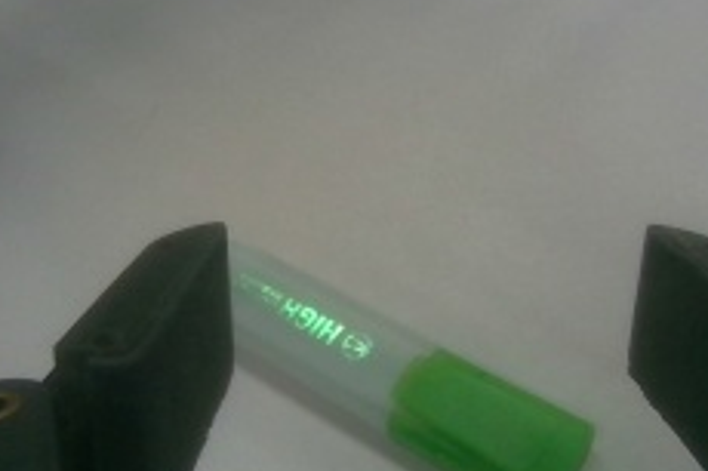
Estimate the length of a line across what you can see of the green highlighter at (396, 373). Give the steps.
Actual span ≈ 2.3 cm
Edges: (371, 424), (416, 336)
Span in the image = √((416 - 371)² + (424 - 336)²) = 99 px
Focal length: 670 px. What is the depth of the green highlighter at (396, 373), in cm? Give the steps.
Depth = focal length · actual span / span in the image = 670 · 2.3 / 99 = 15.6 cm
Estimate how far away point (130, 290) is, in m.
0.08
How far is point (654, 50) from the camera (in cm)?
23.2
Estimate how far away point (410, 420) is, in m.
0.15
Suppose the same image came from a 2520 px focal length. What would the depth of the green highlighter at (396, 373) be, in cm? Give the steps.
Depth = focal length · actual span / span in the image = 2520 · 2.3 / 99 = 58.5 cm
